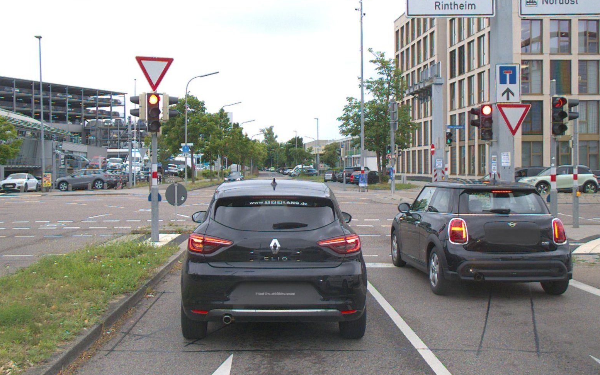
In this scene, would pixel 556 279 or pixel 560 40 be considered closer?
pixel 556 279

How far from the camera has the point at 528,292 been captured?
26.9ft

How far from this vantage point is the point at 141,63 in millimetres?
13398

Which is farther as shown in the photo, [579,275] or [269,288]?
[579,275]

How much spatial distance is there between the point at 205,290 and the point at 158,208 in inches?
793

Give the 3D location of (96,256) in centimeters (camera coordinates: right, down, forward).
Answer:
(-324, 105, 988)

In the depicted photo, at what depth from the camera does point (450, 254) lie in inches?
311

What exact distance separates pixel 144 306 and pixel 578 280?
6.10m

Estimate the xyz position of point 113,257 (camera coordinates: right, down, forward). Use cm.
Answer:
(-271, 97, 900)

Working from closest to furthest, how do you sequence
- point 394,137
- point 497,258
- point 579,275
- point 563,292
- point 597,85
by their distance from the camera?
1. point 497,258
2. point 563,292
3. point 579,275
4. point 394,137
5. point 597,85

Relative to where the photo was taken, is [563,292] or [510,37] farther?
[510,37]

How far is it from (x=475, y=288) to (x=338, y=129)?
50.8m

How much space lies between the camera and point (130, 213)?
22663mm

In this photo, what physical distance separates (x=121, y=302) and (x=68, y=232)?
10605mm

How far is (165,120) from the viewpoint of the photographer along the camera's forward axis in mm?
55179

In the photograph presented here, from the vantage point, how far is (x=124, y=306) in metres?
6.64

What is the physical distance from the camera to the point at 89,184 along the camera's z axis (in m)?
45.7

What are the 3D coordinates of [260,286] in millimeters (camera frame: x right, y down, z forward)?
(-339, 801, 5323)

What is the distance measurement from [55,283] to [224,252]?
352cm

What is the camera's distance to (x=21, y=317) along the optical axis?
5647 millimetres

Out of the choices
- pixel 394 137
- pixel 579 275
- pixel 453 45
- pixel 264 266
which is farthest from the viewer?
pixel 453 45

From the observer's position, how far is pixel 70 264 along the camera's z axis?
8834 mm

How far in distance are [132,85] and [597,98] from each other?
54402 millimetres
